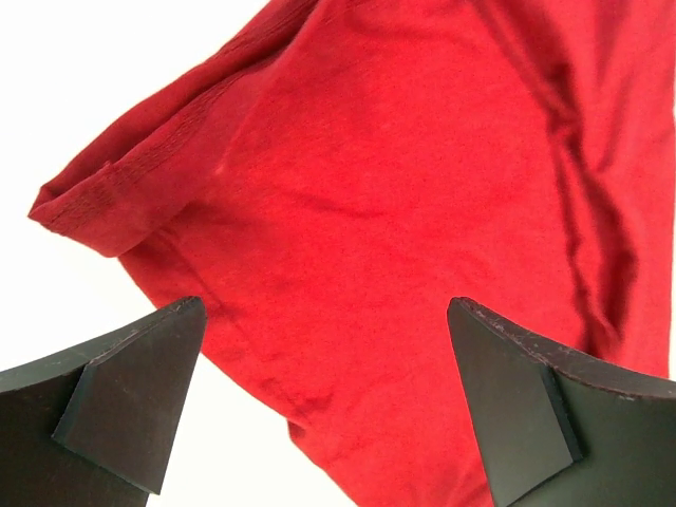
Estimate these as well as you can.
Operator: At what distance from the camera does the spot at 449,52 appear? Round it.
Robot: Around 20 centimeters.
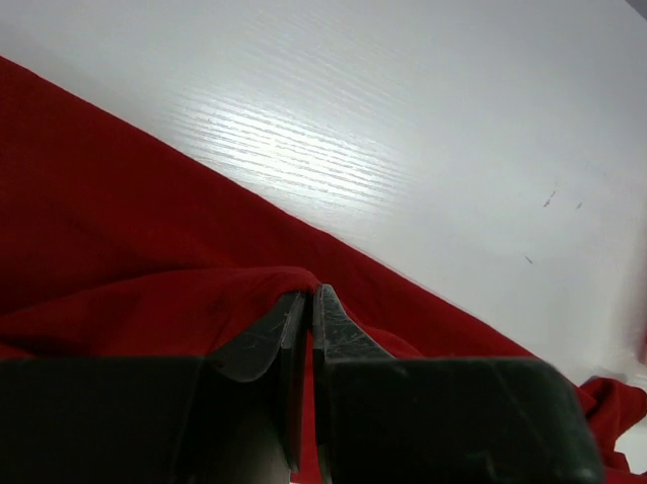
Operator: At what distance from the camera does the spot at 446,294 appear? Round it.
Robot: Around 29 centimeters.
